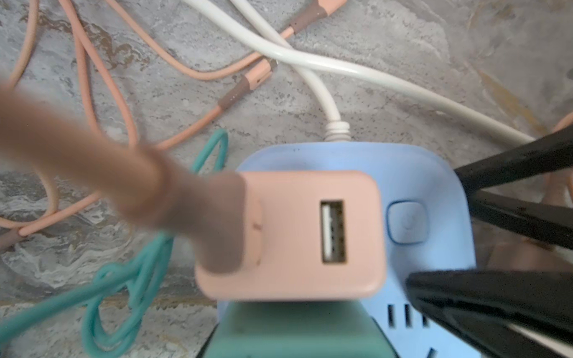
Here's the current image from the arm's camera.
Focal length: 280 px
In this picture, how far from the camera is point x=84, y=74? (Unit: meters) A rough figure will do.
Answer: It's 0.14 meters away.
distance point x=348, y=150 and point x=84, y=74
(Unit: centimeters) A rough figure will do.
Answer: About 14 centimeters apart.
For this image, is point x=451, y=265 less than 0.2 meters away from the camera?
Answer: Yes.
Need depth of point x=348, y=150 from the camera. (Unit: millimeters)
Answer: It's about 110 millimeters away.
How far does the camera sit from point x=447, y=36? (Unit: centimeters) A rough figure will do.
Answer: The camera is 15 centimeters from point x=447, y=36.
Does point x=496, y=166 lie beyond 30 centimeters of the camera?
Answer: No.
